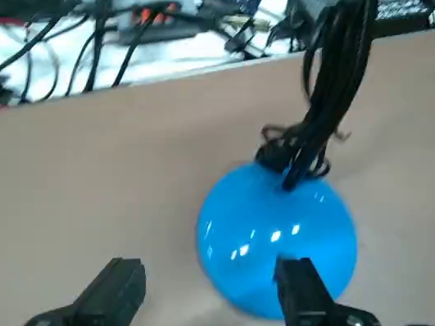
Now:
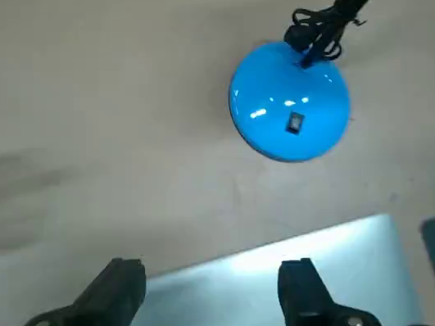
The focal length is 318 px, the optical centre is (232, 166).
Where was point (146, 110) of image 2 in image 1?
[87, 267]
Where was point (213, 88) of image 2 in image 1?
[176, 226]
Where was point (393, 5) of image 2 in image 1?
[378, 108]
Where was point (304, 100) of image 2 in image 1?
[294, 230]
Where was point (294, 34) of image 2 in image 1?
[266, 156]
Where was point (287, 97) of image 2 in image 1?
[270, 228]
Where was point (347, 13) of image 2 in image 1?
[325, 127]
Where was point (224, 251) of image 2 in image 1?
out of view
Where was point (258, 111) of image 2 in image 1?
[235, 252]
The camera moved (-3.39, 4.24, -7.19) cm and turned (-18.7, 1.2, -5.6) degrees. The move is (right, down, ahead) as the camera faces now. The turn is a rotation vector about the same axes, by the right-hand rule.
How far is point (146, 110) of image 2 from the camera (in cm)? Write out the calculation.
Match in image 1: (87, 267)
Lens distortion: small
Corrected for the turn = (87, 267) rotated by (18.7, -1.2, 5.6) degrees = (81, 146)
Disparity in x = 81 - 146 = -65 px
Pixels from centre = 81 - 232 = -151 px
Depth = (focal length * move right - pixels from centre * move ahead) / disparity = (318 * (-3.39) - (-151) * (-7.19)) / (-65) = (-1078.02 - 1085.69) / (-65) = -2163.71 / (-65) = 33.3 cm
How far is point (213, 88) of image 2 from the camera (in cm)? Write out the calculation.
Match in image 1: (176, 226)
Lens distortion: small
Corrected for the turn = (176, 226) rotated by (18.7, -1.2, 5.6) degrees = (169, 115)
Disparity in x = 169 - 213 = -44 px
Pixels from centre = 169 - 232 = -63 px
Depth = (focal length * move right - pixels from centre * move ahead) / disparity = (318 * (-3.39) - (-63) * (-7.19)) / (-44) = (-1078.02 - 452.97) / (-44) = -1530.99 / (-44) = 34.8 cm
